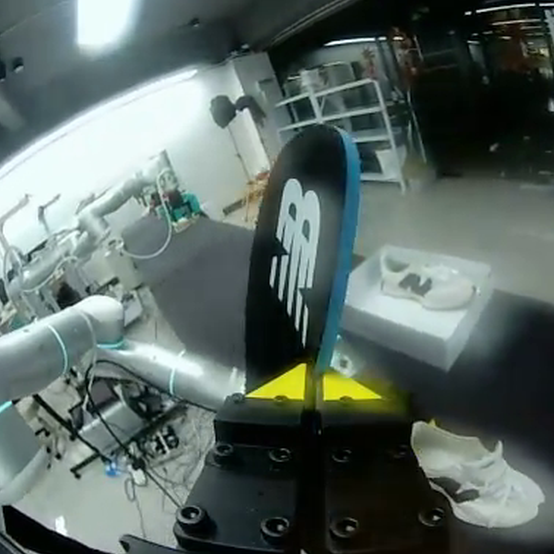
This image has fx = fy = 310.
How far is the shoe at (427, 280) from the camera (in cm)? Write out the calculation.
Actual size ≈ 10.9 cm
Edges: (422, 305), (430, 266)
Apparent size = √((430 − 422)² + (305 − 266)²) = 40 px
Distance from the camera = focal length × actual size ÷ apparent size = 310 × 10.9 ÷ 40 = 84.5 cm
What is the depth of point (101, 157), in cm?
329.1
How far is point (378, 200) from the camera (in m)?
3.705
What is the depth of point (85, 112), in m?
2.988
